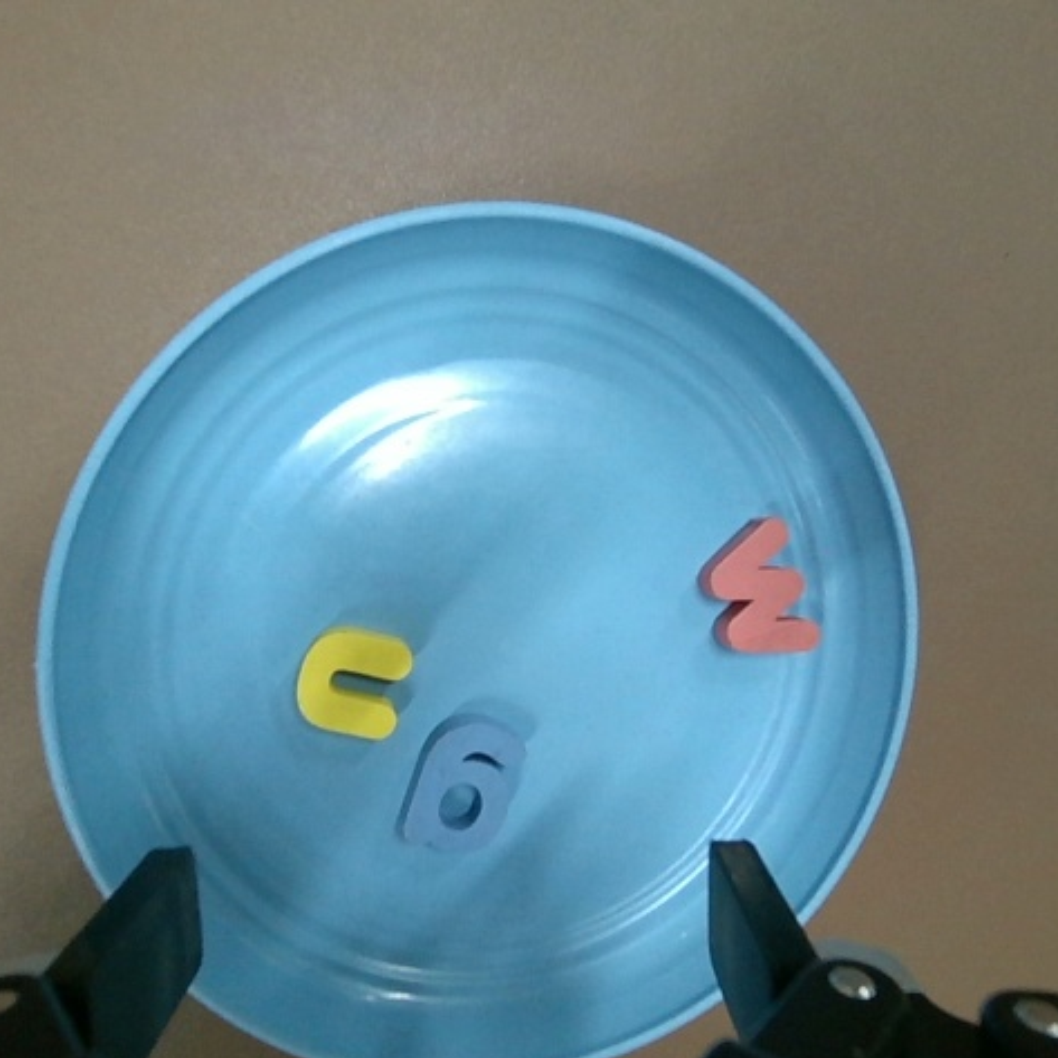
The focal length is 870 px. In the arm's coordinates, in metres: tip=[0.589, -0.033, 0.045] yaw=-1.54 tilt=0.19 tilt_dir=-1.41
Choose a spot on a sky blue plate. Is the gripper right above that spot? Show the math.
Sky blue plate: at (86, 558)
Where the gripper would land: (431, 778)
Error right in the image ≈ -0.069 m
Error up in the image ≈ 0.056 m
Image right, in the arm's axes = (cos(yaw), sin(yaw)) = (cos(-1.54), sin(-1.54)) = (0.031, -1.000)
Image up, in the arm's axes = (-sin(yaw), cos(yaw)) = (1.000, 0.031)
Move = error right × image right + error up × image up = -0.069 × (0.031, -1.000) + 0.056 × (1.000, 0.031) = (0.054, 0.071) m
New position = tip + move = (0.589, -0.033) + (0.054, 0.071) = (0.643, 0.038) m
Length of the move = √(0.054² + 0.071²) = 0.089 m
Lined up (within 0.02 m)? 0.089 ≥ 0.02, so no
